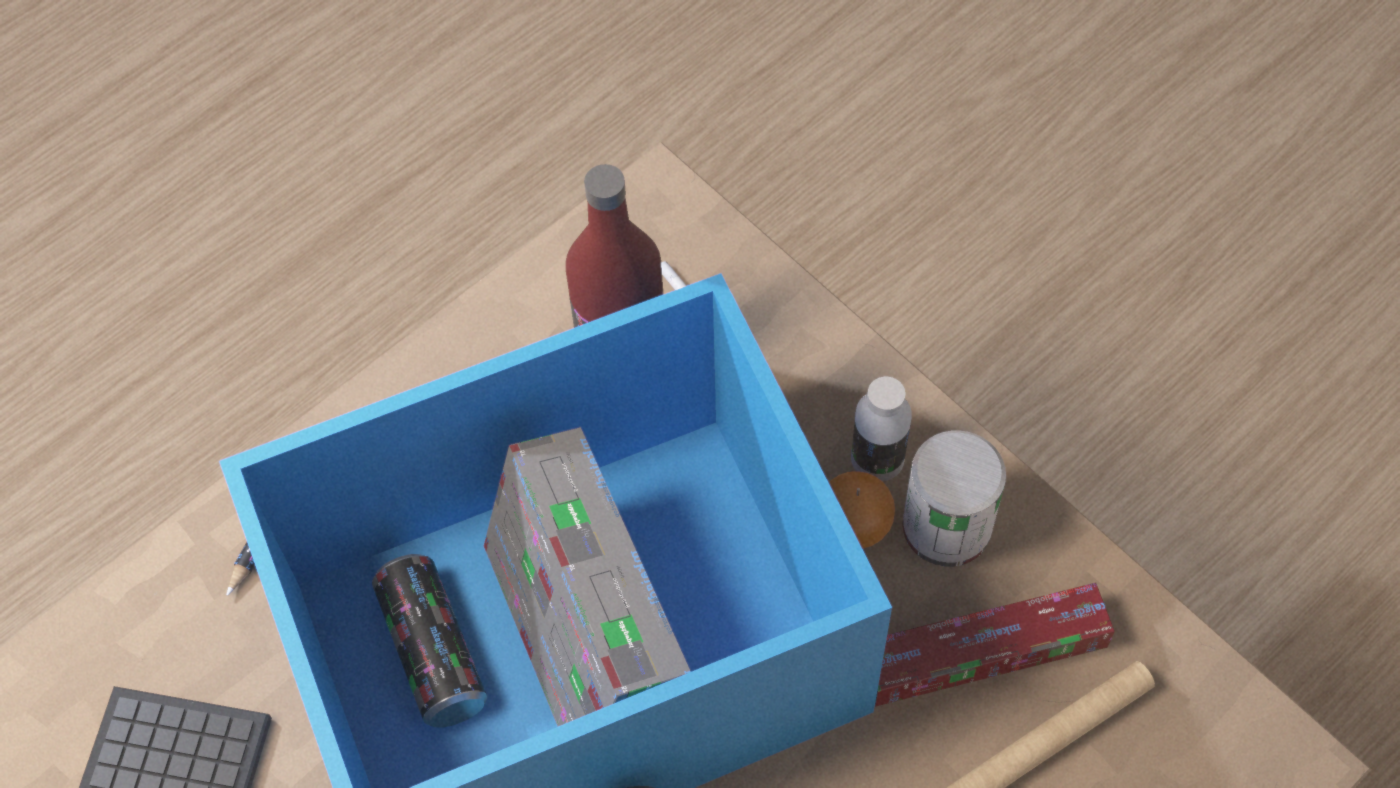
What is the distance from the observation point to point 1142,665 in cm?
156.6

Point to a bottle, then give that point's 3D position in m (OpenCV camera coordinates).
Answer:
[881, 429], at (0.146, 0.029, 1.597)

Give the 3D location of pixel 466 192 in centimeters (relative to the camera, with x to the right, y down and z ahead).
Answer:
(-34.7, -29.9, 294.4)

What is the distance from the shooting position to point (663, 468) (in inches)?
66.15

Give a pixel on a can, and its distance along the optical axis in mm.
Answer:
[429,641], 1553 mm

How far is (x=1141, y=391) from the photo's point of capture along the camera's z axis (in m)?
2.764

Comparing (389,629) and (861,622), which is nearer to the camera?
(861,622)

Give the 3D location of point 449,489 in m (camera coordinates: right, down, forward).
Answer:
(-0.203, 0.077, 1.604)

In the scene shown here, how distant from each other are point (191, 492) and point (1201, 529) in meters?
1.373

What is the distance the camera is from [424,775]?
1.557 metres

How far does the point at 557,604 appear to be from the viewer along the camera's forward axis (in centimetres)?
148.7

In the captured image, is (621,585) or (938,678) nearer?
(621,585)

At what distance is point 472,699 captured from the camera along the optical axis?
5.057 feet

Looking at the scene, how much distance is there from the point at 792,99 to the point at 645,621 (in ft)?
5.549

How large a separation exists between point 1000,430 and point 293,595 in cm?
143.6

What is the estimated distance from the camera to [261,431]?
275.9 centimetres

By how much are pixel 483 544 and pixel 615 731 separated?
1.076 feet

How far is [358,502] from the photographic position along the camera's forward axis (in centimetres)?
156.0

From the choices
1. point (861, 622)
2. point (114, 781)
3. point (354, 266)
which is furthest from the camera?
point (354, 266)
